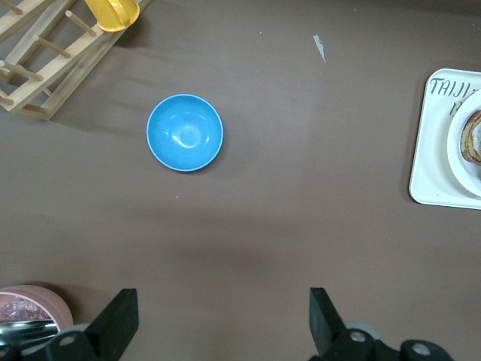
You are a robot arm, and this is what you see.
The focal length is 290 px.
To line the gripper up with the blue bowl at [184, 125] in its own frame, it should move 10 cm to the left and 14 cm up.
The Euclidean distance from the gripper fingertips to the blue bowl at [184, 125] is 43 cm.
